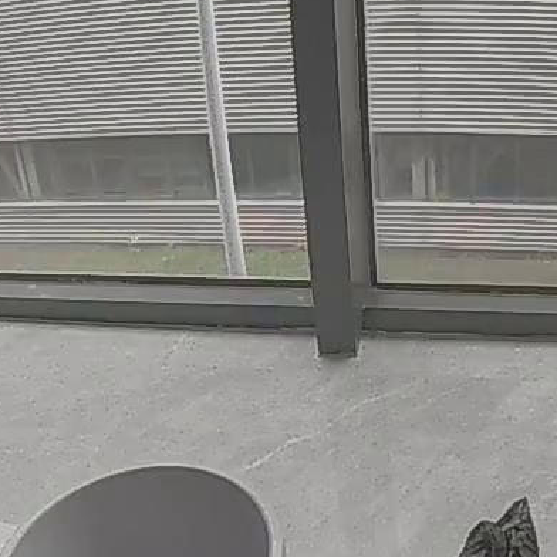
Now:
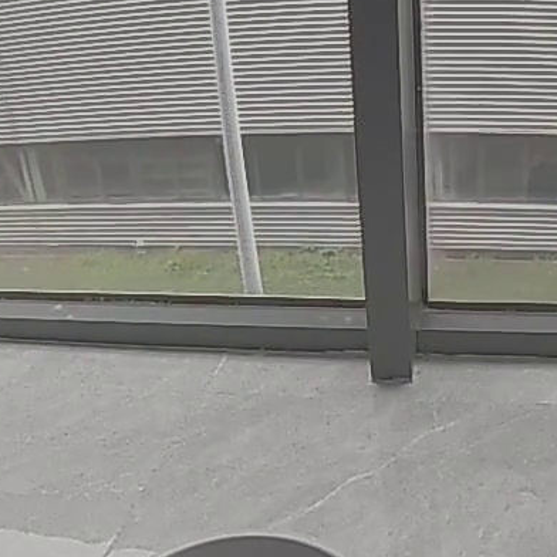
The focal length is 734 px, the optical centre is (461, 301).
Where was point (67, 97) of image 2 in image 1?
[42, 89]
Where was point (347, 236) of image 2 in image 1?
[303, 224]
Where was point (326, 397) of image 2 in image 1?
[274, 369]
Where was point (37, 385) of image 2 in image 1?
[10, 357]
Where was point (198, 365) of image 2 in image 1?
[159, 340]
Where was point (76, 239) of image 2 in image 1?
[50, 223]
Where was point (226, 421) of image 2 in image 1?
[180, 389]
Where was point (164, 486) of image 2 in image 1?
[118, 446]
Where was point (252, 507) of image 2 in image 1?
[196, 465]
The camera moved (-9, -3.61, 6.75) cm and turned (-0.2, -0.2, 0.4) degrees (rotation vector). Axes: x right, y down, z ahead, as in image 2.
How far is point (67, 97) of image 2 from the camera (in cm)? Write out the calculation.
In image 1: (42, 89)
Lens distortion: too large to triangulate
Depth: about 105.9 cm
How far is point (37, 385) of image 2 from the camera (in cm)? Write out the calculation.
In image 1: (10, 357)
Lens distortion: too large to triangulate
Depth: about 106.0 cm
